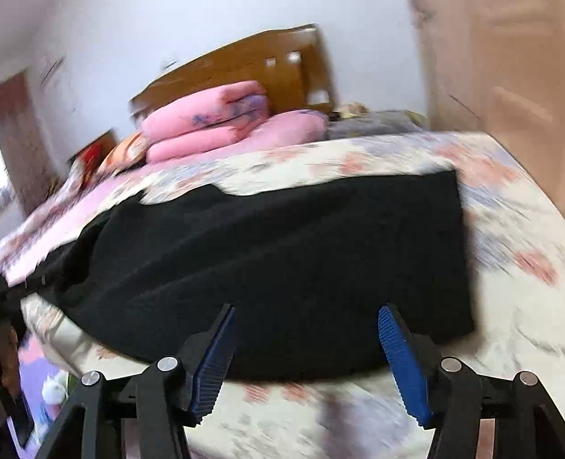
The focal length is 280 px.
**Question:** I need to know: is the surface at (471, 156) nearer the camera than the pants seen at (288, 258) is? Return a boolean.
**Answer:** false

**Question:** Tell me the distance from the viewpoint to the surface at (167, 70). Measure in inches. No need to be exact.
**Answer:** 76

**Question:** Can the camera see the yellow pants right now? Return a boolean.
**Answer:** false

**Question:** Of the surface at (477, 203) and the surface at (253, 111), is the latter farther from the camera? Return a boolean.
**Answer:** true

